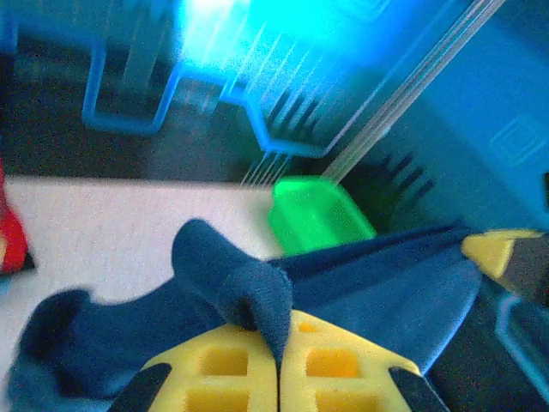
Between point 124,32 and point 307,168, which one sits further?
point 307,168

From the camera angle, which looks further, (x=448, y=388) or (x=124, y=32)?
(x=448, y=388)

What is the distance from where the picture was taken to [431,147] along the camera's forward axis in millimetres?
791

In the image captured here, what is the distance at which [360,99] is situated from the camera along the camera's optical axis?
0.801 m

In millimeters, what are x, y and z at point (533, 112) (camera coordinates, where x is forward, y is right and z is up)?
(633, 498, 179)

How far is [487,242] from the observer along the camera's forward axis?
0.293 m

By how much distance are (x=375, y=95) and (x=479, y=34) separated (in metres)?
0.238

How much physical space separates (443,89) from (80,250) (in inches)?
32.37

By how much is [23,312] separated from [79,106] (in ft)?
1.037

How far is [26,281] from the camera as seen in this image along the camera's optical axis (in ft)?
1.605

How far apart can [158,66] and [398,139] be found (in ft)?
1.981

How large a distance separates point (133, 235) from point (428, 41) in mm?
743

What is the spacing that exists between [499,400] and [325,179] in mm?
629

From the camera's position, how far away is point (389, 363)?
0.063 m

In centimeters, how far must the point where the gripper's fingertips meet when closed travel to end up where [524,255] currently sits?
28.0

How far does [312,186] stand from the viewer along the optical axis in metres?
0.916

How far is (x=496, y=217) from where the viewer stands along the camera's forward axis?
0.689 meters

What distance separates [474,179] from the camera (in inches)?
28.29

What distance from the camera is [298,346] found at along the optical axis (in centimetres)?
7.0

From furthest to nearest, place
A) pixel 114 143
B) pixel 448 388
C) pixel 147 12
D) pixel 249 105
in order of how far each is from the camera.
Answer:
pixel 448 388, pixel 249 105, pixel 114 143, pixel 147 12

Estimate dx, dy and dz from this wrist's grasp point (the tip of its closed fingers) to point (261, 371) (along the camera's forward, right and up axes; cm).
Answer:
(-3.2, -0.4, 0.4)

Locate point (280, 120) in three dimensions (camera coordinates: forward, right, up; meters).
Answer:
(0.748, 0.014, 0.190)

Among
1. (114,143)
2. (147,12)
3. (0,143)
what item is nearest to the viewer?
(147,12)

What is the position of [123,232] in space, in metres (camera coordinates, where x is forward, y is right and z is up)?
(0.625, -0.283, -0.050)

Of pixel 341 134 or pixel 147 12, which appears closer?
pixel 147 12

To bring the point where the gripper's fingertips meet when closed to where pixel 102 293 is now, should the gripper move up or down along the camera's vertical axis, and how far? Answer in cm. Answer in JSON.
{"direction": "down", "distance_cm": 10.8}

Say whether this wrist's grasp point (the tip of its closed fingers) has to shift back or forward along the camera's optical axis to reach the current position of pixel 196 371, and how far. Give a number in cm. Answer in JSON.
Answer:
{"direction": "back", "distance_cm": 3.0}
